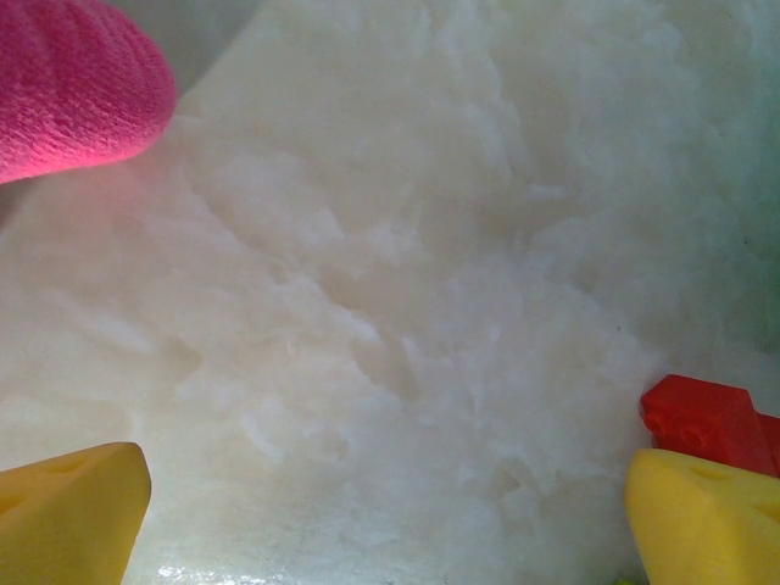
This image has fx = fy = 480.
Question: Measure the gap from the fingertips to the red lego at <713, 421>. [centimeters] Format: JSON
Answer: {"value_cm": 13.9}

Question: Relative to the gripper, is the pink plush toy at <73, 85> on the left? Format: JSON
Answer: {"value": true}

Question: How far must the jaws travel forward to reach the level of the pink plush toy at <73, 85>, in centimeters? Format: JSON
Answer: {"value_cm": 2.4}

